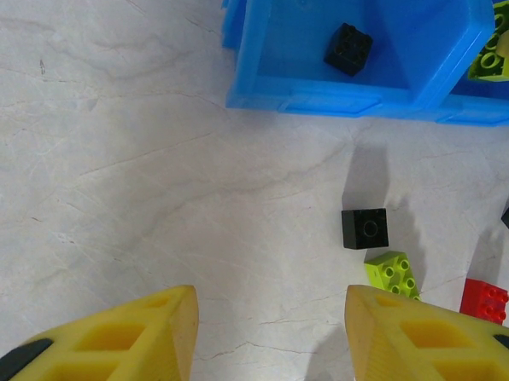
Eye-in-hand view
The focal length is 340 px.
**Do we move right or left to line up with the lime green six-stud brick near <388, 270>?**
Right for the lime green six-stud brick near <388, 270>.

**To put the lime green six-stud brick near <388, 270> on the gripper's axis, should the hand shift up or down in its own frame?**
You'd move down.

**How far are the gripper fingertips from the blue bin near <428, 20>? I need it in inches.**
9.7 inches.

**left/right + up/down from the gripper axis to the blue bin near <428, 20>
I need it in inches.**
The alignment correction needed for the blue bin near <428, 20> in the gripper's own frame is 4.7 inches to the right and 2.7 inches up.

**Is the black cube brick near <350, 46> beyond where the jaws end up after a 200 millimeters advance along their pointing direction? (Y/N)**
Y

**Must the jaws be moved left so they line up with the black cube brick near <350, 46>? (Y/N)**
N

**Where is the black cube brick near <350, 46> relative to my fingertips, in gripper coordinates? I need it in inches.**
The gripper should go 2.8 inches to the right, 1.9 inches up and 9.5 inches forward.

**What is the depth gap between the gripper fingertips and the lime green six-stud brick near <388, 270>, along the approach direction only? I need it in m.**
Looks like 0.147 meters.

